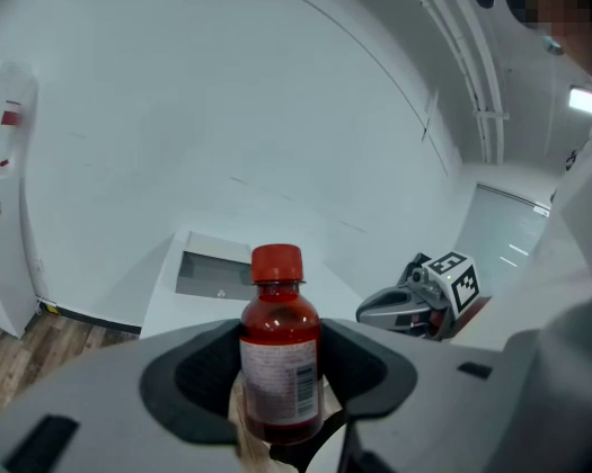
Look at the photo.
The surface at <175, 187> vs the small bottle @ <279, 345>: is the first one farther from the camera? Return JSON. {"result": true}
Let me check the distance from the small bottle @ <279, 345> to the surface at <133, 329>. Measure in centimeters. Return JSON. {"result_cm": 109.2}
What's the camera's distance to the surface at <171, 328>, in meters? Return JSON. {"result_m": 0.231}
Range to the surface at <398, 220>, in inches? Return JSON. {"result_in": 48.3}
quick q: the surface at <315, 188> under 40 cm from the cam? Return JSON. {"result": false}
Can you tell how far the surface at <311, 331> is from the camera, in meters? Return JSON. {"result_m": 0.078}
